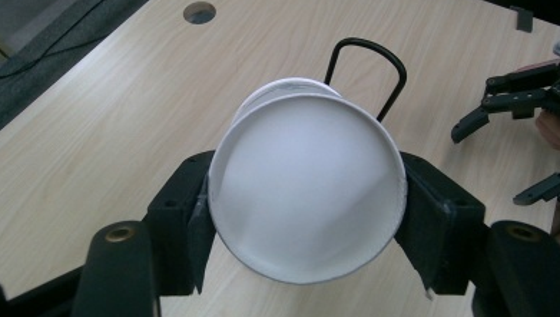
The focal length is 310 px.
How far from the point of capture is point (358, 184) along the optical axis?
85mm

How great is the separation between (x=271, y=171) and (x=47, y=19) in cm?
170.2

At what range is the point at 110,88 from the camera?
1.294 ft

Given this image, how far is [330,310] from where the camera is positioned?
0.965 ft

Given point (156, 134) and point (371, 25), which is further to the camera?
point (371, 25)

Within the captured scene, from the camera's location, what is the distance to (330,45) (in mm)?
433

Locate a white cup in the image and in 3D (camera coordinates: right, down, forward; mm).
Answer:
(307, 194), at (7, 10, 85)

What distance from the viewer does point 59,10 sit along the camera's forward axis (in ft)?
4.369

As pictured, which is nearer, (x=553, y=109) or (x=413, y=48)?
(x=553, y=109)

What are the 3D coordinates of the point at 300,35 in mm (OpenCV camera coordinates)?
(28, -175, 439)

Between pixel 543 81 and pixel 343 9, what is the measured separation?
27.5cm

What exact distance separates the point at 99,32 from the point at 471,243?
1.574 metres

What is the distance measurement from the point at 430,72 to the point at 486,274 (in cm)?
40.6

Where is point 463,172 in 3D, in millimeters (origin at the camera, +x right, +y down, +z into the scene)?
(208, 16, 357)

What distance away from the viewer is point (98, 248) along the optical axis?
0.061 meters

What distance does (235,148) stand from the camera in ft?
0.269

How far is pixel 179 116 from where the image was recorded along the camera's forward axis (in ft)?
1.242

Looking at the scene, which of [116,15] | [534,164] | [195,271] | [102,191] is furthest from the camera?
[116,15]
